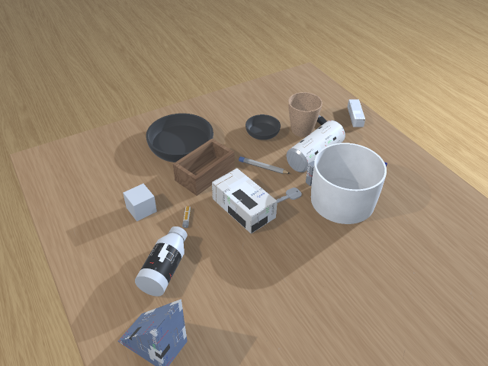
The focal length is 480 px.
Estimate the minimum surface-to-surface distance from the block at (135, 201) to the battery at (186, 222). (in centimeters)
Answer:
5
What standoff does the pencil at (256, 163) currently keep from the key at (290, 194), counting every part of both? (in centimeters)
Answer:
4
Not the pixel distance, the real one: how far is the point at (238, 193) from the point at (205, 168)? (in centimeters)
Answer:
13
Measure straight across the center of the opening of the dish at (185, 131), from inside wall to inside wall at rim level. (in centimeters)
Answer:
13
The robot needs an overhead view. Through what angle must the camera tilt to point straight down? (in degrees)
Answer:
46
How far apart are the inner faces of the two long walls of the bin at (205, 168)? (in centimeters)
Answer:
5
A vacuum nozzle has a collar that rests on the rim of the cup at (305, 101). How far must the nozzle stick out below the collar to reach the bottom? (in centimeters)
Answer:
7
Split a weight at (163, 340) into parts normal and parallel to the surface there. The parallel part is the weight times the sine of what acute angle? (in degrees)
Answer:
90
